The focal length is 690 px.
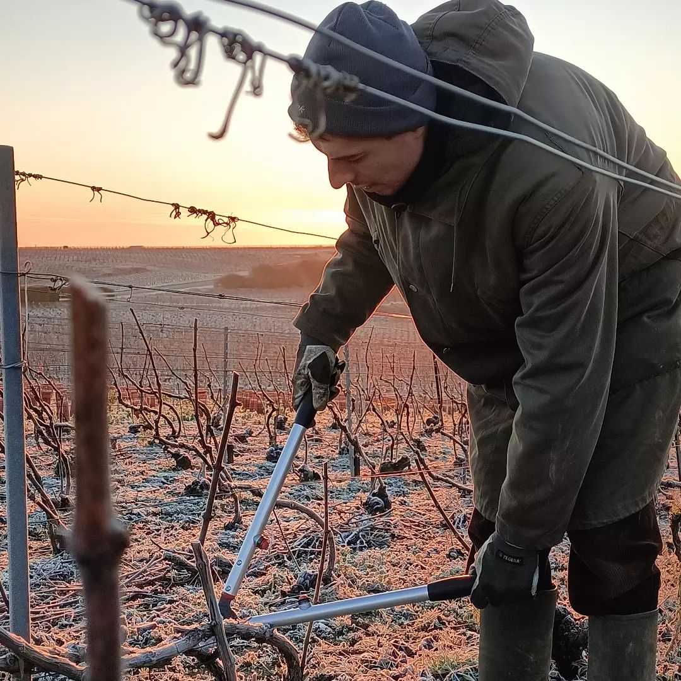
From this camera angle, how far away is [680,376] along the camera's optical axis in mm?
1794

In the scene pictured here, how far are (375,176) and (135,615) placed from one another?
2567 millimetres

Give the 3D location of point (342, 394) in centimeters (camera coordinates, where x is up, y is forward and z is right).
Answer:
(-106, 1353, 3)

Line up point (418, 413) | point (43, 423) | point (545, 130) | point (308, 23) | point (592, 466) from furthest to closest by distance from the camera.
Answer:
point (418, 413) → point (43, 423) → point (592, 466) → point (545, 130) → point (308, 23)

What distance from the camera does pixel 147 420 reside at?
6.99m

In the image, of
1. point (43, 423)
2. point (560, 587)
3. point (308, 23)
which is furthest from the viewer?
point (43, 423)

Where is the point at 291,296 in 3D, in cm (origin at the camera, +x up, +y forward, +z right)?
(252, 3953, -285)

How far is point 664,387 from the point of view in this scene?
176 centimetres

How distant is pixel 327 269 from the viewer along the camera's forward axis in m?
2.29

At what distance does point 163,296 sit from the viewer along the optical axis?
41500 millimetres

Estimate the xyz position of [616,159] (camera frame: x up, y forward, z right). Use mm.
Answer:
(412, 1562, 629)

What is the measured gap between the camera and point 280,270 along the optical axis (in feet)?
134

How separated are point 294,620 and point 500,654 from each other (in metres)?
0.65

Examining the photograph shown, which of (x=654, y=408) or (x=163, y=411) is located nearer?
(x=654, y=408)

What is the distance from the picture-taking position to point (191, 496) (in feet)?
17.9

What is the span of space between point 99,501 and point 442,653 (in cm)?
298

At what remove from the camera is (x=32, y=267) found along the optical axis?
241 centimetres

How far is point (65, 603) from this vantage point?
3398 millimetres

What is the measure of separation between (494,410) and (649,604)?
639mm

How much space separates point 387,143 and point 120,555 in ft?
4.40

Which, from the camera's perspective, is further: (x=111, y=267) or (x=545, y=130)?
(x=111, y=267)

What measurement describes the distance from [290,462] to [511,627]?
2.62 feet
